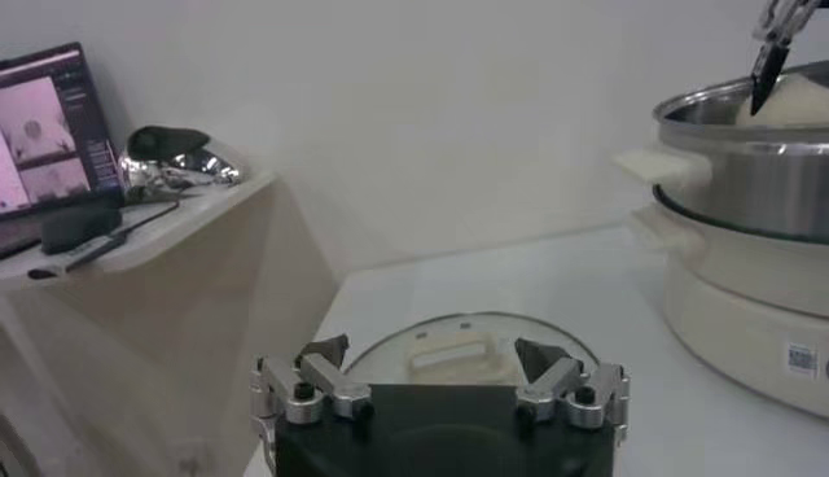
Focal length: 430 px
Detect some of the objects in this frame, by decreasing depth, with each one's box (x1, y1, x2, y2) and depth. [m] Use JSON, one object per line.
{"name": "laptop", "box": [0, 43, 122, 259], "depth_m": 0.711}
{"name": "shiny silver object", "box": [119, 139, 245, 201], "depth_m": 0.656}
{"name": "glass pot lid", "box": [346, 312, 598, 385], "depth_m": 0.402}
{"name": "white electric steamer pot", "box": [617, 79, 829, 416], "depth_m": 0.298}
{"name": "shiny silver object", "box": [654, 62, 829, 244], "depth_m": 0.271}

